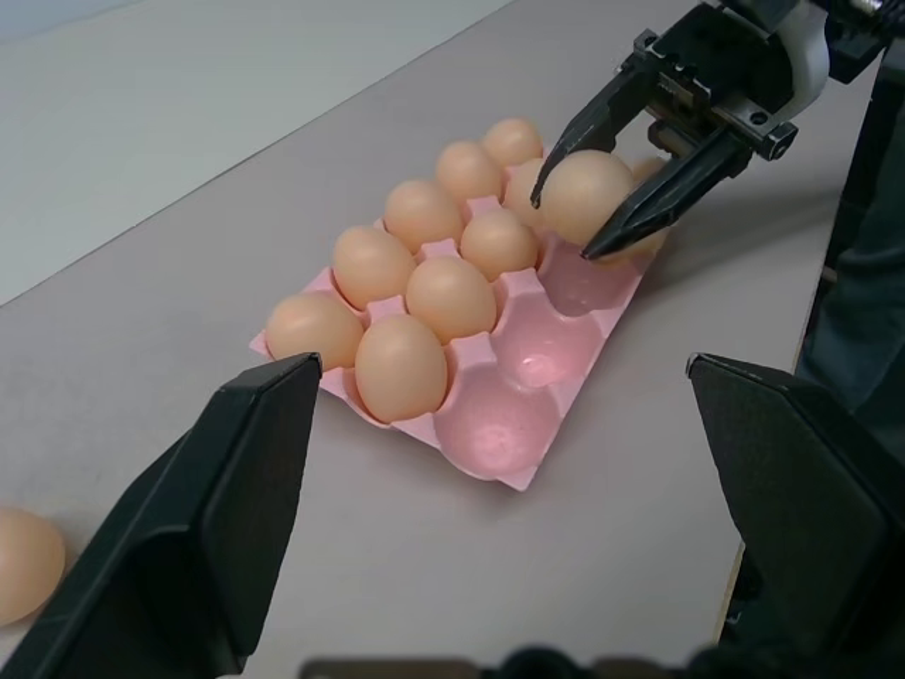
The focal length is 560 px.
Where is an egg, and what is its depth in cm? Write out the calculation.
Position in the image: (400, 360)
Endpoints: (387, 317), (412, 418)
Size in the image = √((412 - 387)² + (418 - 317)²) = 104 px
Physical size ≈ 4.2 cm
Depth = focal length × physical size / size in the image = 560 × 4.2 / 104 = 22.6 cm
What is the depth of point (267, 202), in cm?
36.1
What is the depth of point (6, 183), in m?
0.379
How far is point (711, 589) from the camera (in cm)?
19.9
